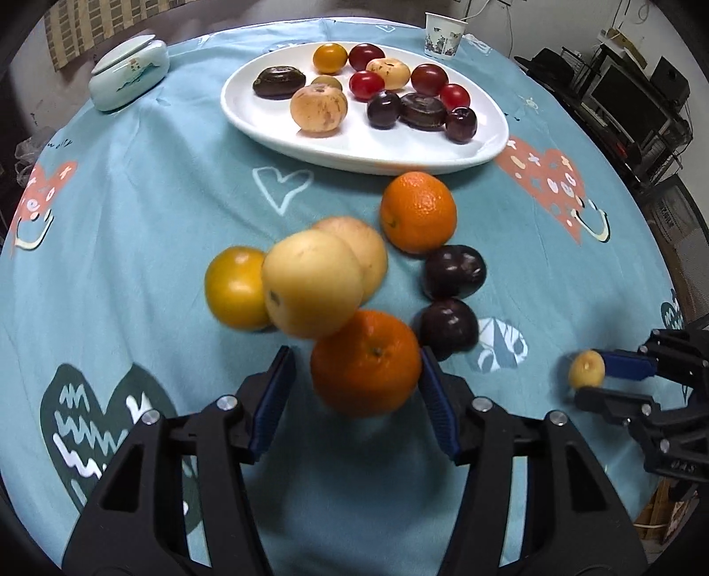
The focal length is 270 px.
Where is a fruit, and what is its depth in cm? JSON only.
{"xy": [365, 371], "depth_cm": 9.4}
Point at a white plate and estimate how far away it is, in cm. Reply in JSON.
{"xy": [353, 134], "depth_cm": 18.5}
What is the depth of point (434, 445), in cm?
11.2
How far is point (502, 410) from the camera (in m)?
0.07
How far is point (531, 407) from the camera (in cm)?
12.3
